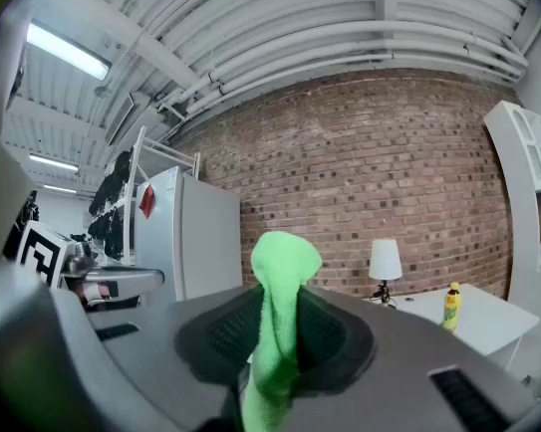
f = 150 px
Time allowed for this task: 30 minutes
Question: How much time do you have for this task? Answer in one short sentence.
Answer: I have 30 minutes for this task.

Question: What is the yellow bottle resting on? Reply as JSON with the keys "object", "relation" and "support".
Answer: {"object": "yellow bottle", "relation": "on", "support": "white table"}

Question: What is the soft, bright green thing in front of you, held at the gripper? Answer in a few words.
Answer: A green cloth

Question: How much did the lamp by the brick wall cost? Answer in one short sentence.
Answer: I can't tell the lamp's price from a photo.

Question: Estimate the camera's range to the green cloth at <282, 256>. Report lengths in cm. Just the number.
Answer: 10.7

